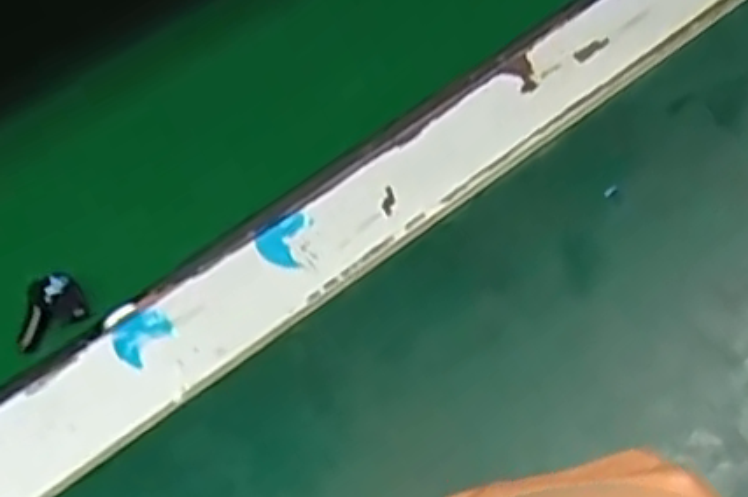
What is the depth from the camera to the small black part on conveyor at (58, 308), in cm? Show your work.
Edge pixels: (16, 344), (88, 301)
Real size across the view ≈ 3.1 cm
Size in the image = √((88 − 16)² + (344 − 301)²) = 84 px
Focal length ≈ 1010 px
Distance = focal length × real size ÷ size in the image = 1010 × 3.1 ÷ 84 = 37.3 cm
